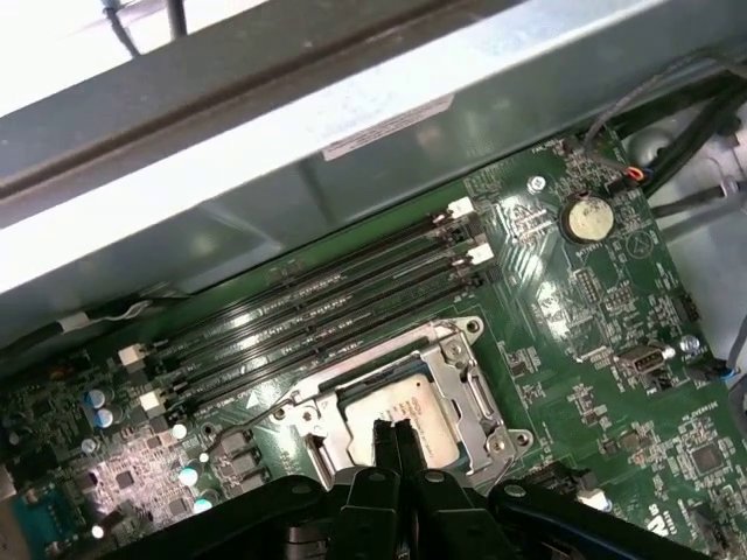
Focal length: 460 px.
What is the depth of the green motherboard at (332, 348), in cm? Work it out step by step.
Actual size: about 28.5 cm
Endpoints: (83, 349), (707, 348)
Apparent size = sqrt((707 - 83)^2 + (349 - 348)^2) = 624 px
Depth = focal length * actual size / apparent size = 460 * 28.5 / 624 = 21.0 cm
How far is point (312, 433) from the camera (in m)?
0.204
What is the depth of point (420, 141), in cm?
12.4
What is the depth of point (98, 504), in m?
0.206
